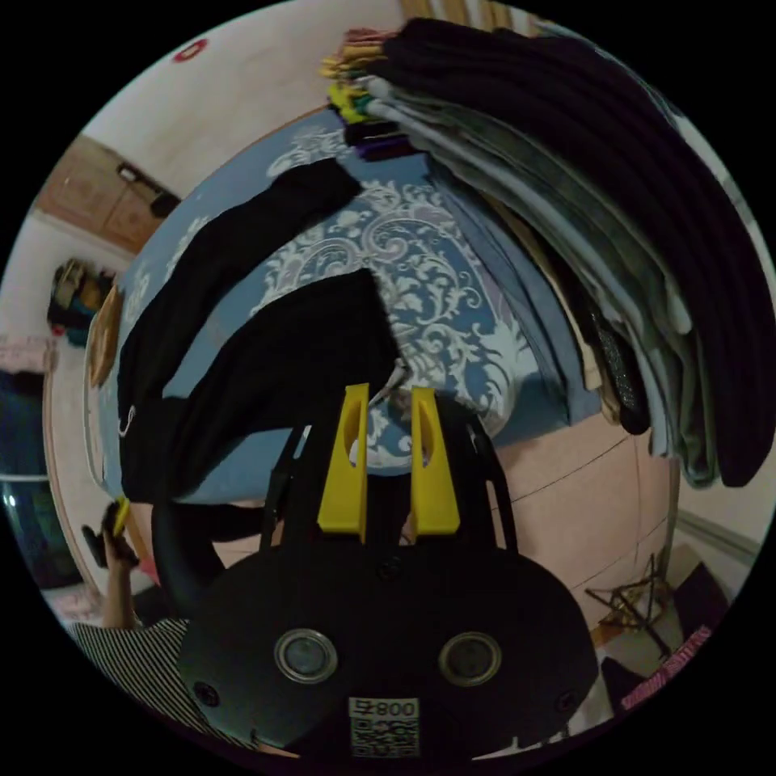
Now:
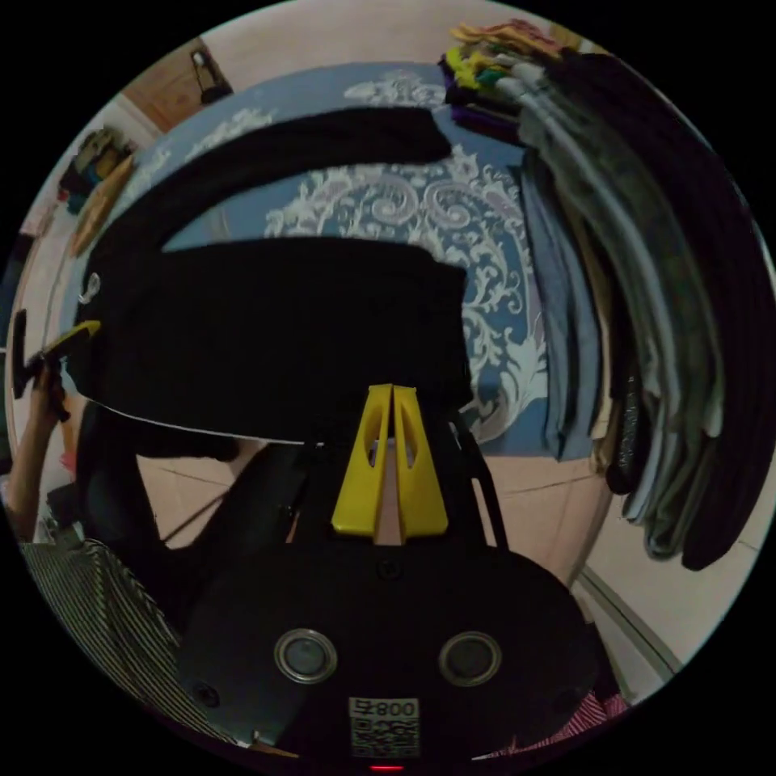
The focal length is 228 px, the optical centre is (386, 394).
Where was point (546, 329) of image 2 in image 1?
[511, 307]
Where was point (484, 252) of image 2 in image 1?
[429, 267]
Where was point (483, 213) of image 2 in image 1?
[417, 233]
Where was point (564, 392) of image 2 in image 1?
[549, 358]
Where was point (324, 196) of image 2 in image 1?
[287, 279]
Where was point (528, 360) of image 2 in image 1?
[506, 344]
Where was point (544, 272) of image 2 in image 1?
[486, 258]
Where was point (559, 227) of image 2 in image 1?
[478, 211]
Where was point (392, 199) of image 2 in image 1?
[338, 258]
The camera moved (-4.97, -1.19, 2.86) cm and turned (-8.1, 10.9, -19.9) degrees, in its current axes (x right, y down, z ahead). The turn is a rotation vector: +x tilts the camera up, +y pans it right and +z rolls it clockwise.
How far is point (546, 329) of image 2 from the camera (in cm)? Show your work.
In image 1: (511, 307)
Lens distortion: too large to triangulate
Estimated depth ≈ 21.6 cm
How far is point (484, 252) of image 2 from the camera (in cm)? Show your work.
In image 1: (429, 267)
Lens distortion: too large to triangulate
Estimated depth ≈ 22.4 cm
